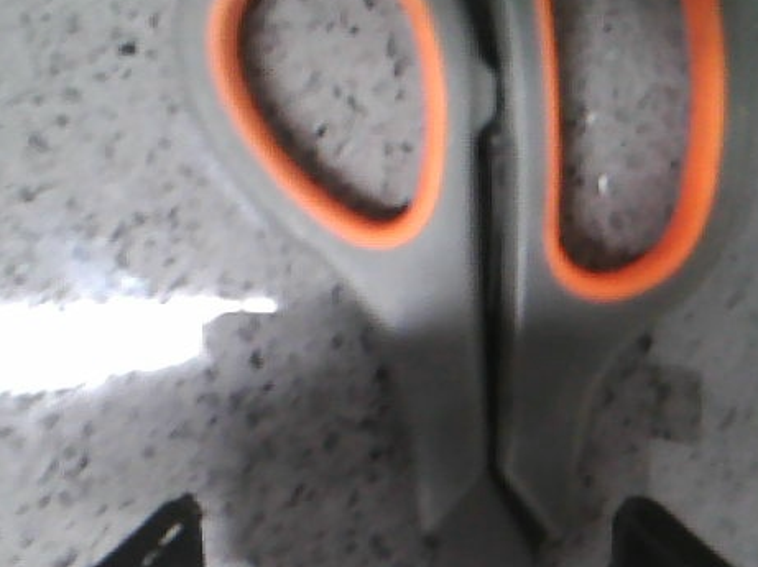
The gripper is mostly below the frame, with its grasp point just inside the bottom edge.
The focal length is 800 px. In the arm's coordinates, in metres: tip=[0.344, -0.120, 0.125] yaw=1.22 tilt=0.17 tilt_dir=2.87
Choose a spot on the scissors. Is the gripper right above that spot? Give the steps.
Scissors: pixel (503, 332)
Going straight down, the gripper lands at: (418, 519)
Offset right in the picture ≈ 0.013 m
Offset up in the picture ≈ 0.030 m
Picture right, in the arm's axes = (cos(yaw), sin(yaw)) = (cos(1.22), sin(1.22)) = (0.344, 0.939)
Picture up, in the arm's axes = (-sin(yaw), cos(yaw)) = (-0.939, 0.344)
Move = offset right × picture right + offset up × picture up = 0.013 × (0.344, 0.939) + 0.030 × (-0.939, 0.344) = (-0.024, 0.023) m
Target = tip + move = (0.344, -0.120) + (-0.024, 0.023) = (0.320, -0.097) m
Length of the move = √((-0.024)² + 0.023²) = 0.033 m
Lined up (within 0.02 m)? 0.033 ≥ 0.02, so no
